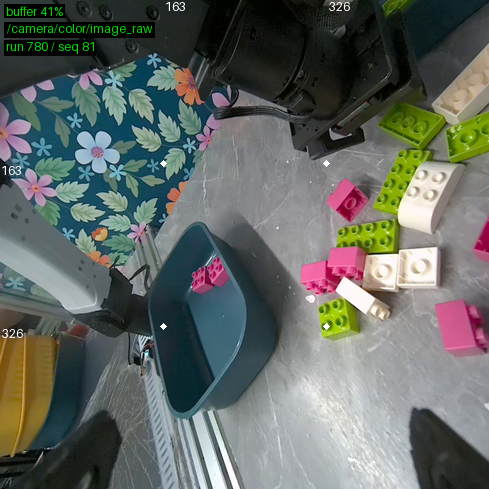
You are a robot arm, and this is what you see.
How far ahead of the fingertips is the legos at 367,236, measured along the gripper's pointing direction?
0.22 m.

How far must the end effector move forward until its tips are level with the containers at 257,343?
0.19 m.

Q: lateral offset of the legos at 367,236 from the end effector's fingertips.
0.11 m to the right.

